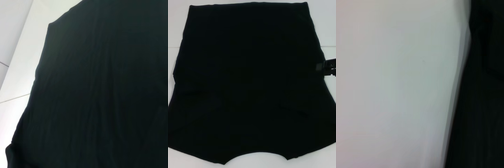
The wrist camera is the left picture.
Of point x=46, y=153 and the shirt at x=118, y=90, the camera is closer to the shirt at x=118, y=90.
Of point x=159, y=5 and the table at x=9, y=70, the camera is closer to point x=159, y=5.
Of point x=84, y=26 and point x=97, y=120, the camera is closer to point x=97, y=120.
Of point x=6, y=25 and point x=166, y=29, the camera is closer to point x=166, y=29.
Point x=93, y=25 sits 552 mm from the camera.
